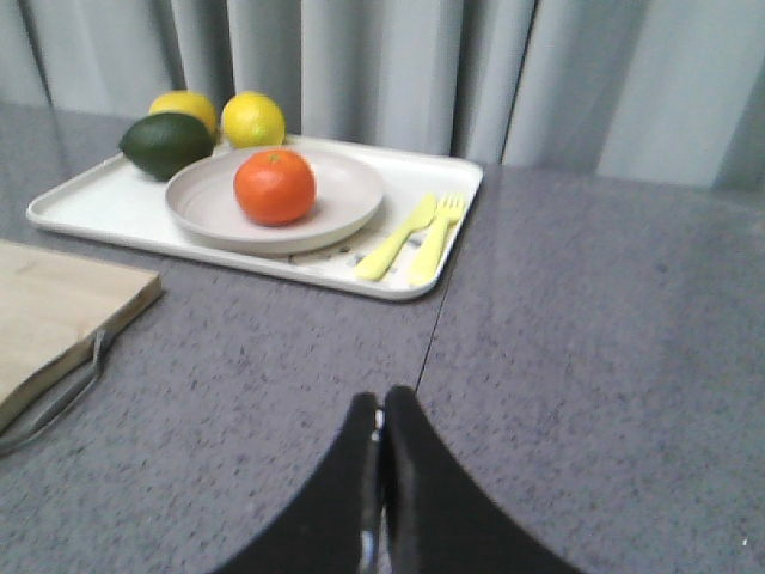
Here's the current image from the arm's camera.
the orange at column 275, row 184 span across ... 2.7 in
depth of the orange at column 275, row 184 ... 19.4 in
